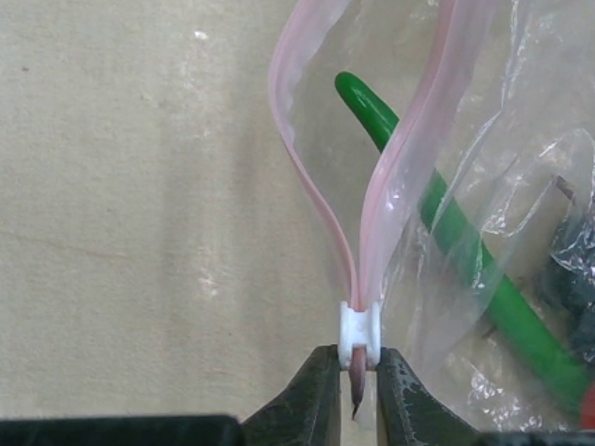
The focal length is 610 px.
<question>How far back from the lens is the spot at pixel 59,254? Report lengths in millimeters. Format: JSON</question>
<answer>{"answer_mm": 217}</answer>
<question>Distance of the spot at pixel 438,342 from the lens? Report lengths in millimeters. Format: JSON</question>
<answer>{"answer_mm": 239}</answer>
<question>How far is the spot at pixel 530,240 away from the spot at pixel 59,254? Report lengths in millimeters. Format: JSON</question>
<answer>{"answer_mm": 179}</answer>
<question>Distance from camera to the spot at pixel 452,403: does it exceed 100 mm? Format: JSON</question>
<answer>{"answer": true}</answer>
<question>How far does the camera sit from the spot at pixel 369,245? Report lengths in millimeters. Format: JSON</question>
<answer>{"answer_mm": 149}</answer>
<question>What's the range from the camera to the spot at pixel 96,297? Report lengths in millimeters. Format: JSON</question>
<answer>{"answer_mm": 219}</answer>
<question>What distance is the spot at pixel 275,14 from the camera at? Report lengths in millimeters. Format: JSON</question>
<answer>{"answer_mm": 242}</answer>
